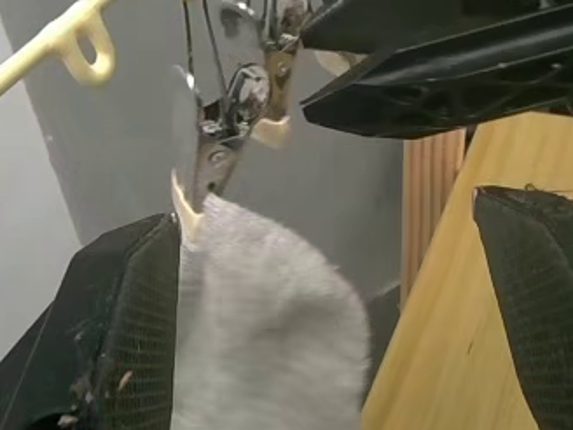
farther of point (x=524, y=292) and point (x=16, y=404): Point (x=524, y=292).
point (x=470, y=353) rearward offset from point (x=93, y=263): 30.6 centimetres.
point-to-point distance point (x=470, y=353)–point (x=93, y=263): 33.8 centimetres.
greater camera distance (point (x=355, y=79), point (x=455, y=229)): Point (x=455, y=229).
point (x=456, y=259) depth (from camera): 44.4 centimetres.
